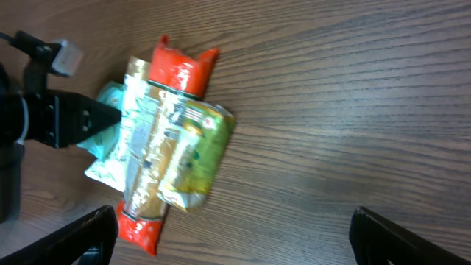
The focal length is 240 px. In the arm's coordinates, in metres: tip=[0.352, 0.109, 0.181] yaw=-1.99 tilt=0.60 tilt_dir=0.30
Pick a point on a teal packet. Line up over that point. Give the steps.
Teal packet: pixel (98, 144)
Spot straight below the gripper: (304, 164)
Error right in the picture ≈ -0.297 m
Error up in the picture ≈ 0.018 m
Picture right, in the arm's axes = (cos(yaw), sin(yaw)) = (cos(-1.99), sin(-1.99)) = (-0.407, -0.913)
Picture up, in the arm's axes = (-sin(yaw), cos(yaw)) = (0.913, -0.407)
Move = error right * picture right + error up * picture up = -0.297 * (-0.407, -0.913) + 0.018 * (0.913, -0.407) = (0.137, 0.264) m
Target = tip + move = (0.352, 0.109) + (0.137, 0.264) = (0.489, 0.373) m
Length of the move = sqrt(0.137^2 + 0.264^2) = 0.297 m
Lined up before moving (within 0.02 m)? 0.297 >= 0.02, so no
